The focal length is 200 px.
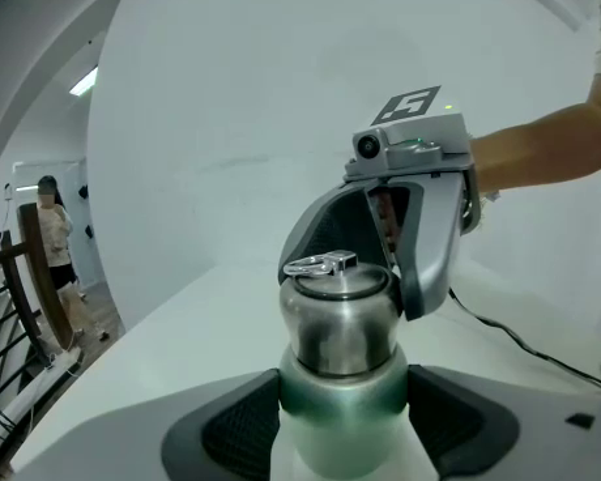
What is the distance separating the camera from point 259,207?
21.58 inches

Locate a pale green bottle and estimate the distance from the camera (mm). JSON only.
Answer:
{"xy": [339, 433], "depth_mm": 66}

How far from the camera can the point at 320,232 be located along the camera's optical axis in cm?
13.0

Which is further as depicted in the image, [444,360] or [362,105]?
[362,105]

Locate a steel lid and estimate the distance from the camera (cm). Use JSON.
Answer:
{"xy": [339, 302], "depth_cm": 6.5}

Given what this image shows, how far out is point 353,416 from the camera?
64 millimetres

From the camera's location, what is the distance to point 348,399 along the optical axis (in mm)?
65

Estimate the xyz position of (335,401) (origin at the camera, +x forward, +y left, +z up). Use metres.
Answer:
(0.066, -0.012, -0.068)

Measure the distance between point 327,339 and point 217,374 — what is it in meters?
0.20

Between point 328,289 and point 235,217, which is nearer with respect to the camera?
point 328,289

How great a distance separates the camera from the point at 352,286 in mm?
68

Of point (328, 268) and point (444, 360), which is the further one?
point (444, 360)

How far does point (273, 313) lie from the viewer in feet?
1.05

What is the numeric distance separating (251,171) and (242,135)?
0.10m

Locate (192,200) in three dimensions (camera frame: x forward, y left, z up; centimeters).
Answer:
(56.9, 31.7, 12.2)

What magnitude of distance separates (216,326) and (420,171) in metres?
0.33

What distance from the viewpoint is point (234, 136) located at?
52.1 centimetres

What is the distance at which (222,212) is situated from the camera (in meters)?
0.56

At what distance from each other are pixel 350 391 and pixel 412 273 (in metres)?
0.06
